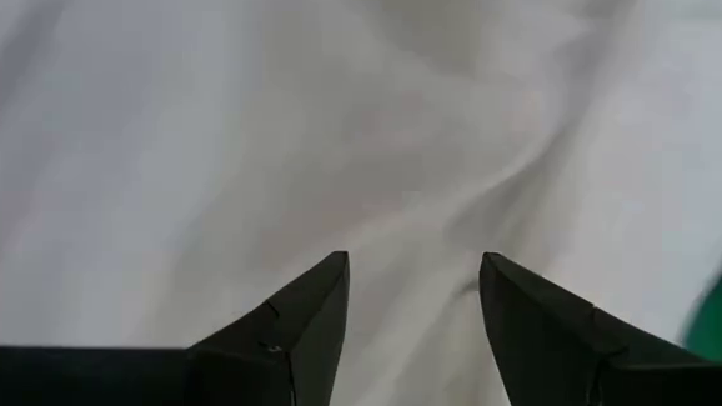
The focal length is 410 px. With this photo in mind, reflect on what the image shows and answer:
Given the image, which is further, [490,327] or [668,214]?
[668,214]

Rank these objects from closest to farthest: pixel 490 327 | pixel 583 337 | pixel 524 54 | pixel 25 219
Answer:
1. pixel 583 337
2. pixel 490 327
3. pixel 25 219
4. pixel 524 54

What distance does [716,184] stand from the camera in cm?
27.9

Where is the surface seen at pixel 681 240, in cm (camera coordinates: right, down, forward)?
(21.7, 2.5, 26.8)

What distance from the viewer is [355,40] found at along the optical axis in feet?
0.736

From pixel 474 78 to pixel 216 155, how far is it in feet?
0.500

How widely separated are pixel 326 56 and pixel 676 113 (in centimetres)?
24.6

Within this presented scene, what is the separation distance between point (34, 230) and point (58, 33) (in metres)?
0.092

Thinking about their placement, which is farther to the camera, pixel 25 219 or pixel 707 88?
pixel 707 88

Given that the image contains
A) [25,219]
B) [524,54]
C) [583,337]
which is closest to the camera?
[583,337]

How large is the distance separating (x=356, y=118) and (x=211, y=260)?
0.105 m

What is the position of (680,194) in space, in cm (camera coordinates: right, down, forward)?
(21.7, -0.6, 27.0)

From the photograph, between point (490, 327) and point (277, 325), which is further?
point (490, 327)

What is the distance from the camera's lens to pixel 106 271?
18.2 centimetres

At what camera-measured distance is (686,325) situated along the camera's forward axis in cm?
26.6

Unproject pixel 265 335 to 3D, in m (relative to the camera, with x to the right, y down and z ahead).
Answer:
(-0.015, 0.020, 0.062)

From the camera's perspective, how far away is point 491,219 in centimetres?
23.9

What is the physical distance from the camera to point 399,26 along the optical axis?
0.758 feet

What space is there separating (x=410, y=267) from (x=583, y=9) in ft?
0.679

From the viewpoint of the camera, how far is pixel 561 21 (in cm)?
25.6

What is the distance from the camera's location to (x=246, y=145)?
0.673 ft

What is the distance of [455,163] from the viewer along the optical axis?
233mm

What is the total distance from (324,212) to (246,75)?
0.081m
